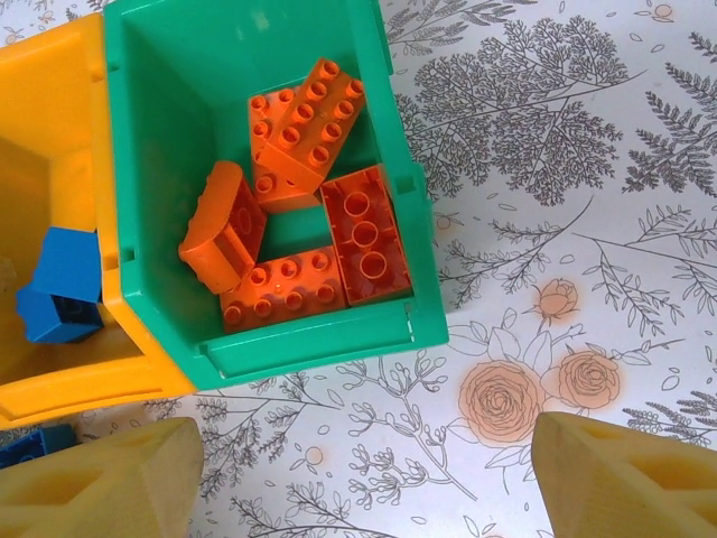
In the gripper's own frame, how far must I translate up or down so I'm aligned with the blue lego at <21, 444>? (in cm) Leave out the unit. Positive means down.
11.4

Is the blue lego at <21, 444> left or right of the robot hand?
left

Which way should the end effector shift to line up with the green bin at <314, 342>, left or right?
left

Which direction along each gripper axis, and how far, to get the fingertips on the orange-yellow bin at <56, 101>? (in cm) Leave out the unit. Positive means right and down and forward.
-16.8, -5.4, 18.6

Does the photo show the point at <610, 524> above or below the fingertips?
below

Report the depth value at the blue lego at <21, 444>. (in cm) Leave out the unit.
23.4

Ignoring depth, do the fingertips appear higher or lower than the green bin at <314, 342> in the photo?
lower

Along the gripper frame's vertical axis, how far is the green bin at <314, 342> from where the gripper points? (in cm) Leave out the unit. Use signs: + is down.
3.9

